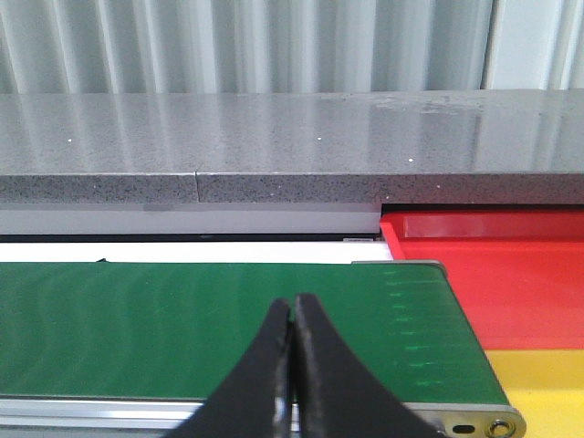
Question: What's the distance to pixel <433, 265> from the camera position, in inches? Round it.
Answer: Close to 15in.

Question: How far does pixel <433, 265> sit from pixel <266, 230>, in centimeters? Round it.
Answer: Roughly 25cm in a straight line.

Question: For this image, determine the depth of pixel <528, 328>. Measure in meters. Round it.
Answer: Roughly 0.39m from the viewpoint.

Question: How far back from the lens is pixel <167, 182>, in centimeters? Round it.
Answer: It's about 54cm away.

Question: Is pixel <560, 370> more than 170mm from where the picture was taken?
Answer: Yes.

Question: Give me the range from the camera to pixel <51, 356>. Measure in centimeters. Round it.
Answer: 28cm or so.

